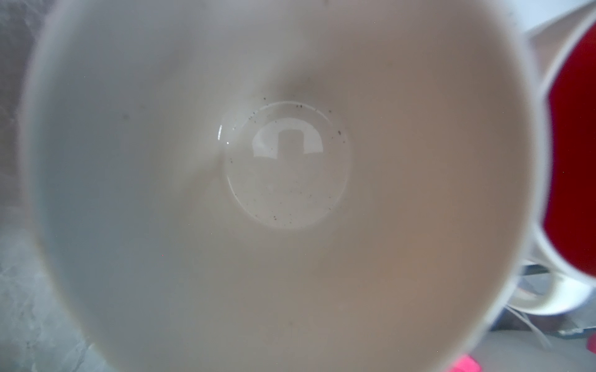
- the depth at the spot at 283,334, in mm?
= 69
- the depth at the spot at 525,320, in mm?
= 136
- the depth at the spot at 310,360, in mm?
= 61
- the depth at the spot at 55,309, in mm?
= 148
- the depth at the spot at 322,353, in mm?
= 59
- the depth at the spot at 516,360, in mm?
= 125
